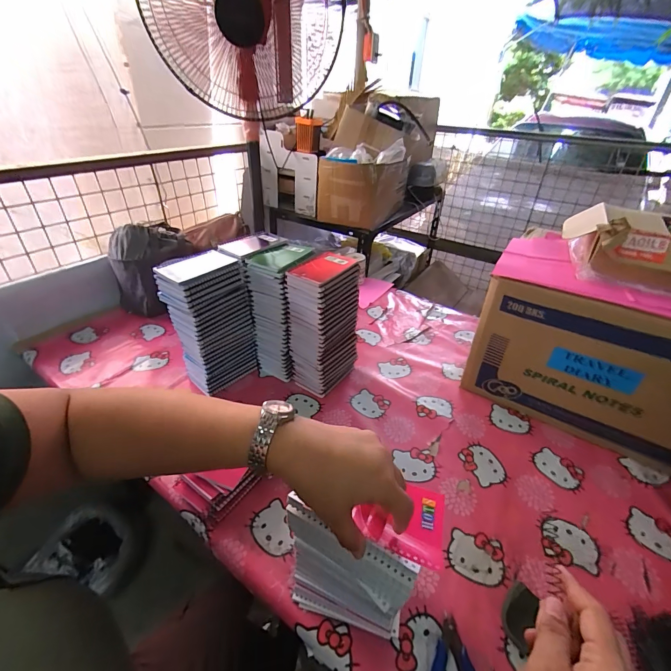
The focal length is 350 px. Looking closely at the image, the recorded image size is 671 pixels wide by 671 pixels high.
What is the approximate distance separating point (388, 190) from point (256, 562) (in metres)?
1.18

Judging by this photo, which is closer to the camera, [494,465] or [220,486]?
[220,486]

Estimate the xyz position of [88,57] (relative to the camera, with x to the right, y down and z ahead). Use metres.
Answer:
(-1.080, -1.217, 1.512)

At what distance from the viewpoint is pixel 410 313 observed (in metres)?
1.09

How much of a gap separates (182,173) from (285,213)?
0.39m

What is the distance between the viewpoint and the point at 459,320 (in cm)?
105.1

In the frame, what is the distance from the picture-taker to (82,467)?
0.30m

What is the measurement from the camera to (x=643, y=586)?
1.590 ft

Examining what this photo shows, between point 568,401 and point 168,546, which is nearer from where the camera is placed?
point 568,401

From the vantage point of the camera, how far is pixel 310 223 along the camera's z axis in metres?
1.29

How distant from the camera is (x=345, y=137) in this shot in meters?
1.21

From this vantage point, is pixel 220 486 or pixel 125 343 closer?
pixel 220 486

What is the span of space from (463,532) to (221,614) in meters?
0.38

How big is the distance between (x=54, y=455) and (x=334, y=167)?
1.10 m

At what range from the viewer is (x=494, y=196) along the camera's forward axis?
169.7 cm

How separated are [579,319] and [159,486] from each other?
2.533ft

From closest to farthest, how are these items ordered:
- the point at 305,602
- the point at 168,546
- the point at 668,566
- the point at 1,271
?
the point at 305,602 < the point at 668,566 < the point at 1,271 < the point at 168,546

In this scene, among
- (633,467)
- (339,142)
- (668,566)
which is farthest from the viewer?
(339,142)

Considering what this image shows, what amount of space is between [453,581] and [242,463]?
39.3 cm

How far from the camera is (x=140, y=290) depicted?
0.97 metres

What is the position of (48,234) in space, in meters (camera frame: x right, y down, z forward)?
(-0.723, -0.255, 0.872)

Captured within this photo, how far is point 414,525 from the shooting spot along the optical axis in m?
0.33

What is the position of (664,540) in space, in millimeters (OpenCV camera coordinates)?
(508, 318, 535)
